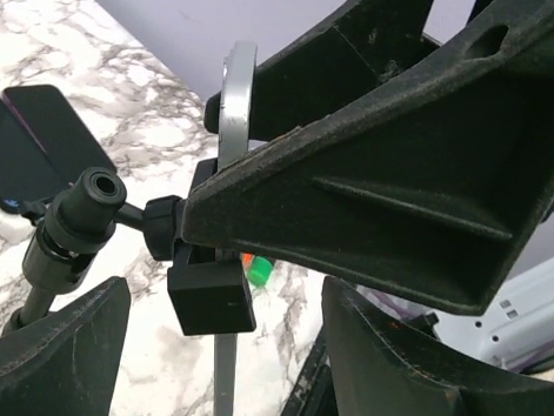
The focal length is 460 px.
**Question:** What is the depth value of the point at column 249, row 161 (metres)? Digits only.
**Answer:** 0.114

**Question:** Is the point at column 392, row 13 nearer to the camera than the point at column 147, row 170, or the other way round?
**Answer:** point at column 392, row 13

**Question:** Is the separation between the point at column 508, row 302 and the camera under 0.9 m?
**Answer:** Yes.

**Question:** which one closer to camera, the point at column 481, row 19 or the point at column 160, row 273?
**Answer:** point at column 481, row 19

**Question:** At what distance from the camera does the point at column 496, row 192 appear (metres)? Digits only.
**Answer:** 0.114

